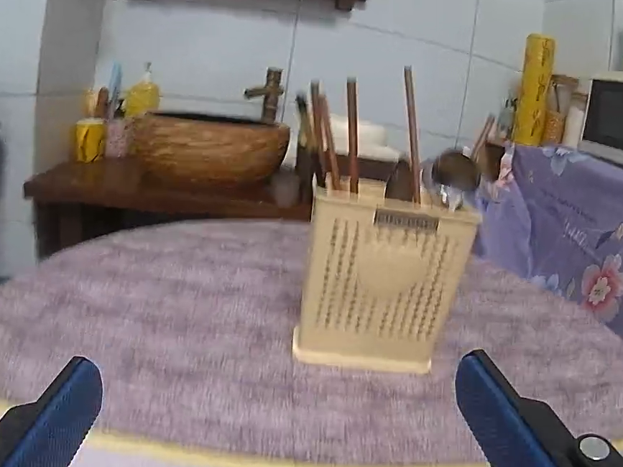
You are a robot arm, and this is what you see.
Would the woven basin near (176, 146) make it through a 7 centimetres-wide passage? (yes/no)
No

Roughly how long would you say the woven basin near (176, 146) is? Spell it out.
Thirty-four centimetres

Depth estimate for the cream perforated plastic utensil holder near (387, 263), please. Spell it out.
Thirty-five centimetres

